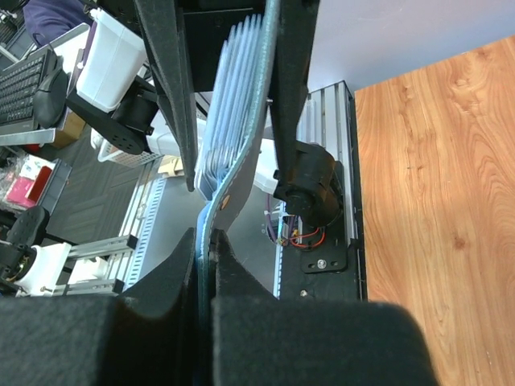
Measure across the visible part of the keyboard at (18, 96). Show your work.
Real span ≈ 15.7 cm
Opposite edges: (8, 133), (31, 54)
Span in pixels = √((31 - 8)² + (133 - 54)²) = 82 px
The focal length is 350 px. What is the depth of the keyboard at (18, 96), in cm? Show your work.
Depth = focal length × real span / span in pixels = 350 × 15.7 / 82 = 67.0 cm
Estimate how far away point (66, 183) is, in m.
3.501
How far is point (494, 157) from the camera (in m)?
0.461
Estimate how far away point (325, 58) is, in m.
0.677
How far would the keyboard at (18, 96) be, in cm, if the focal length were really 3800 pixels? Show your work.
Depth = focal length × real span / span in pixels = 3800 × 15.7 / 82 = 727.6 cm
